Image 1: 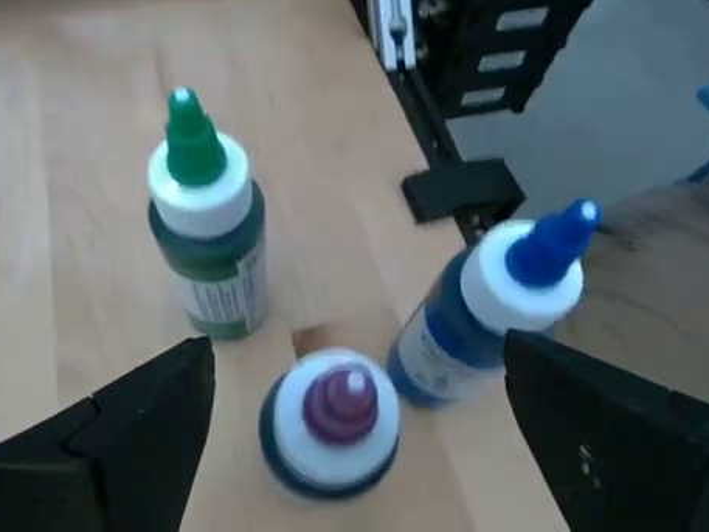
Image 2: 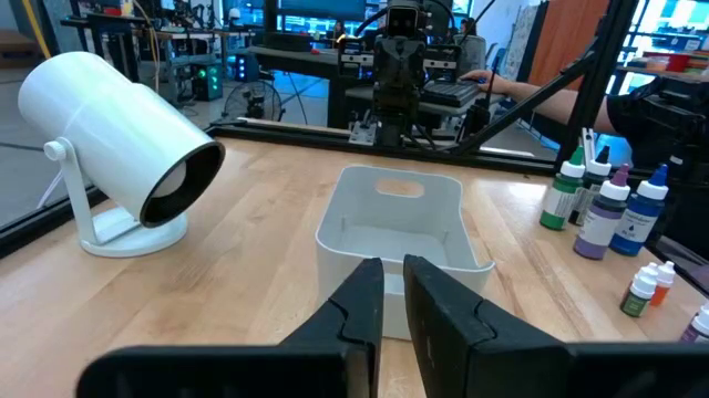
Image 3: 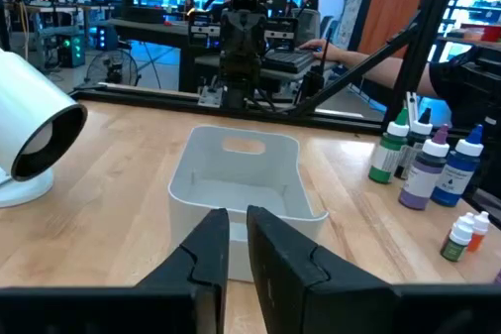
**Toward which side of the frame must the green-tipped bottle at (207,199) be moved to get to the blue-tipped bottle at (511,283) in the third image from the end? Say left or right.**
right

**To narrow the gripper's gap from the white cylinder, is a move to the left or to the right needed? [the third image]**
left

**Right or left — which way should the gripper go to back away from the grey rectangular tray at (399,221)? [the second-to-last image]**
left

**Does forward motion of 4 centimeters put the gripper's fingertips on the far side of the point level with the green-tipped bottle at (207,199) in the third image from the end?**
yes

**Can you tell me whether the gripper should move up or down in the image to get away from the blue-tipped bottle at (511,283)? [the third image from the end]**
down

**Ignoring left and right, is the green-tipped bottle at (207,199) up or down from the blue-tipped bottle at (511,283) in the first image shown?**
up

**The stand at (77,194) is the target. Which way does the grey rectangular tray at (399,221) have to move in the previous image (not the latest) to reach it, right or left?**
left

